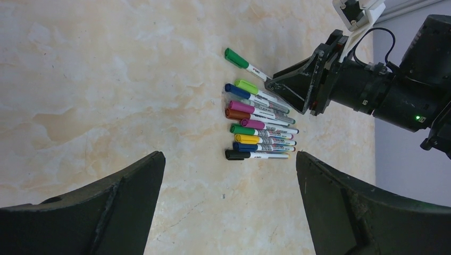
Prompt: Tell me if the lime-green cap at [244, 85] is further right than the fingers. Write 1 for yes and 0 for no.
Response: 1

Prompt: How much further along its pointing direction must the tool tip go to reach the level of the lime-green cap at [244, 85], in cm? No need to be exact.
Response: approx. 18 centimeters

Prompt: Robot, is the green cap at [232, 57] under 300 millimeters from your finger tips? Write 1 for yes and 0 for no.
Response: 1

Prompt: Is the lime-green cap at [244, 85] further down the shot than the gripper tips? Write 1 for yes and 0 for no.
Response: 0

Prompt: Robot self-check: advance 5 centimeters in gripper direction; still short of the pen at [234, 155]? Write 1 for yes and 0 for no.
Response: 1

